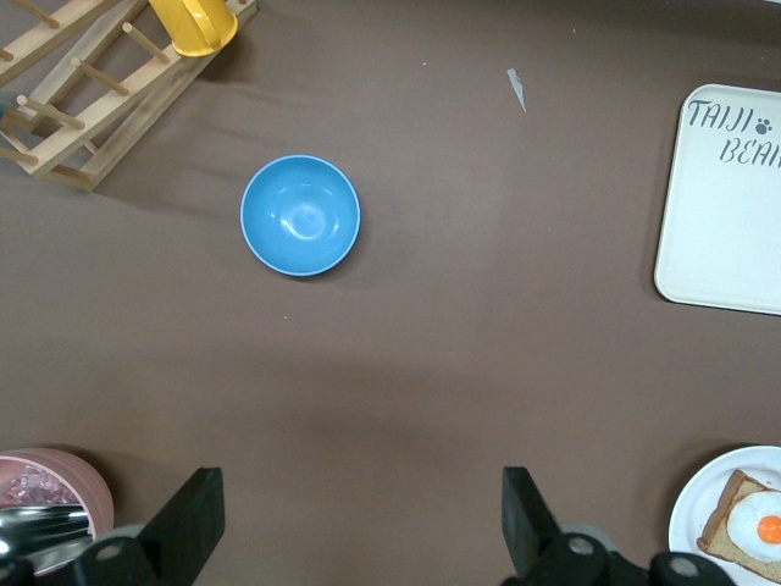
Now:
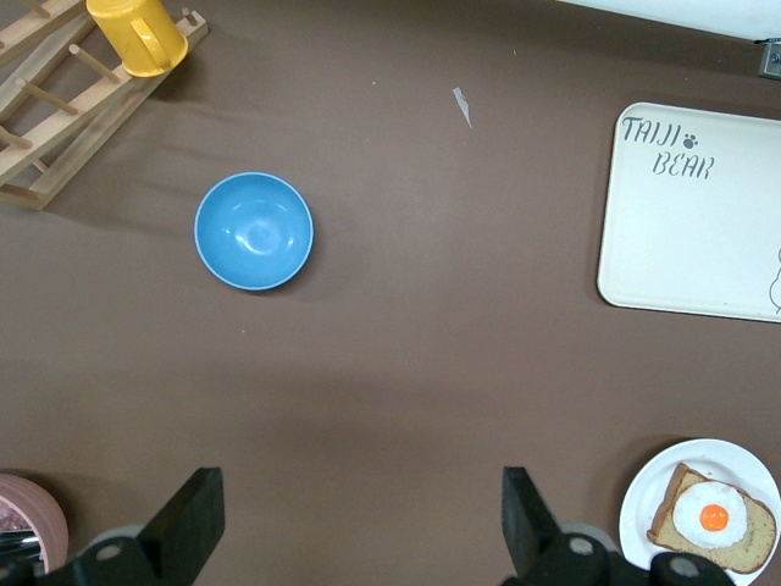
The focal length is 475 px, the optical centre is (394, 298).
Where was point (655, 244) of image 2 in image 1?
[719, 238]
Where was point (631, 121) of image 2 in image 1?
[698, 104]
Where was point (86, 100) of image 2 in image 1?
[136, 80]
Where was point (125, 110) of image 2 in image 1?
[173, 91]
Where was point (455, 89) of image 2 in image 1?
[510, 70]
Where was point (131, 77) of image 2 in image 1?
[180, 57]
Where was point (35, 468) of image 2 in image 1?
[83, 444]
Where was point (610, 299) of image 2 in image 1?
[667, 295]
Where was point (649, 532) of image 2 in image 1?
[700, 541]
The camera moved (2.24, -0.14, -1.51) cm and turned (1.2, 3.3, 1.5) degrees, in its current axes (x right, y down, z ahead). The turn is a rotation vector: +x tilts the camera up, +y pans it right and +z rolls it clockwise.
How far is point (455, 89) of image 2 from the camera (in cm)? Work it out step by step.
Same point in image 1: (510, 70)
Lens distortion: small
With the camera's turn undone = (510, 70) rotated by (-1.2, -3.3, -1.5) degrees = (475, 82)
Disparity in x = 475 - 455 = 20 px
Pixels from centre = 475 - 394 = 81 px
Depth = (focal length × move right - pixels from centre × move ahead) / disparity = (475 × 2.24 - 81 × (-1.51)) / 20 = (1064 - (-122.31)) / 20 = 1186.31 / 20 = 59.3 cm
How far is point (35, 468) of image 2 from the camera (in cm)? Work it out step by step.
Same point in image 1: (83, 444)
Lens distortion: small
With the camera's turn undone = (83, 444) rotated by (-1.2, -3.3, -1.5) degrees = (44, 470)
Disparity in x = 44 - 35 = 9 px, too small to triangulate
Estimated depth ≈ 58.9 cm
